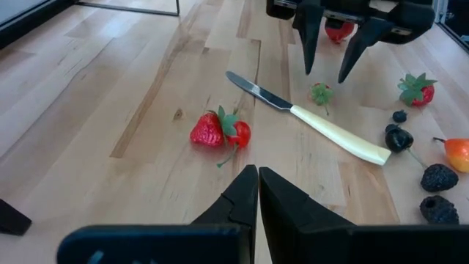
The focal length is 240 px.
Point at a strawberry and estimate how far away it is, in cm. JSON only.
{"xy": [418, 87], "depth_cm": 29.0}
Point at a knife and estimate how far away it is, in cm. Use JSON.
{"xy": [370, 152], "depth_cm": 22.9}
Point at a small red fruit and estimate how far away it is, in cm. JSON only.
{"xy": [206, 136], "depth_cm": 22.4}
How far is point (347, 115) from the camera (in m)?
0.282
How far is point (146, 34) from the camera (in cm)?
38.4
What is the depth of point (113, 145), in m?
0.230
